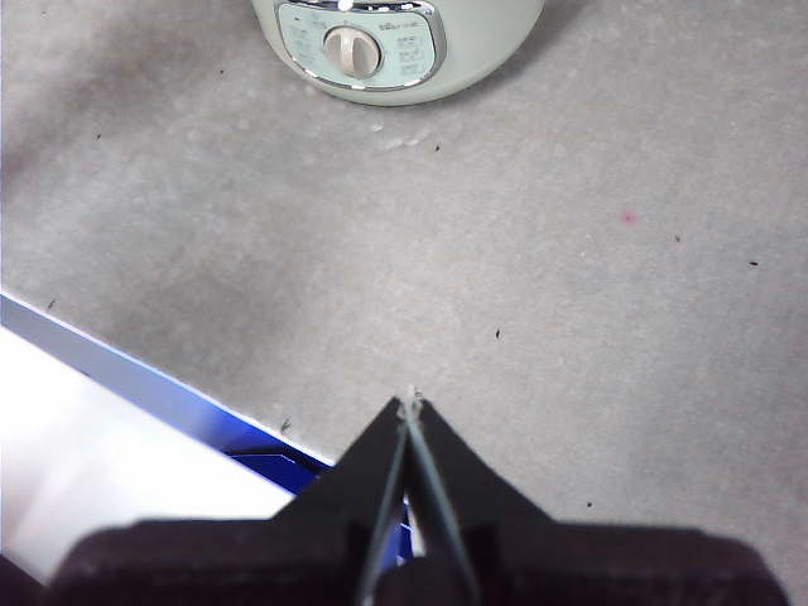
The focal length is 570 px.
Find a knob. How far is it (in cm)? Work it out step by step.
Location: (351, 49)
Edge pixels: (326, 39), (378, 65)
Span in the image = √((378 - 326)² + (65 - 39)²) = 58 px
True span ≈ 3.8 cm
Depth = focal length × true span / span in the image = 570 × 3.8 / 58 = 37.3 cm
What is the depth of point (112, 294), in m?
0.443
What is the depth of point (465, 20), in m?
0.391
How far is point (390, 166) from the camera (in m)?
0.462
